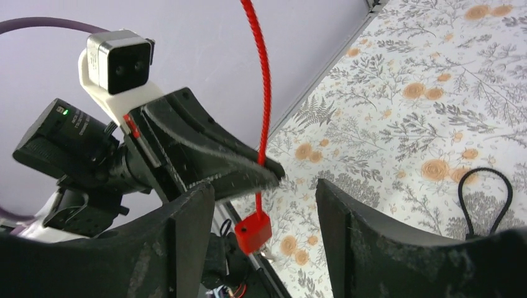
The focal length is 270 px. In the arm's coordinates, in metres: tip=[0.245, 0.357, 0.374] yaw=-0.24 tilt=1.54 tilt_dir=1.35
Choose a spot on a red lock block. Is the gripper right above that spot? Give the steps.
Red lock block: pixel (253, 231)
Spot straight below the gripper: (423, 290)
Gap right in the image ≈ -0.075 m
Gap up in the image ≈ 0.016 m
Image right, in the arm's axes = (cos(yaw), sin(yaw)) = (cos(-0.24), sin(-0.24)) = (0.971, -0.238)
Image up, in the arm's axes = (-sin(yaw), cos(yaw)) = (0.238, 0.971)
Move = gap right * image right + gap up * image up = -0.075 * (0.971, -0.238) + 0.016 * (0.238, 0.971) = (-0.069, 0.033) m
Goal = tip + move = (0.245, 0.357) + (-0.069, 0.033) = (0.176, 0.390) m
Length of the move = sqrt((-0.069)^2 + 0.033^2) = 0.076 m
Lined up (within 0.02 m)? 0.076 >= 0.02, so no
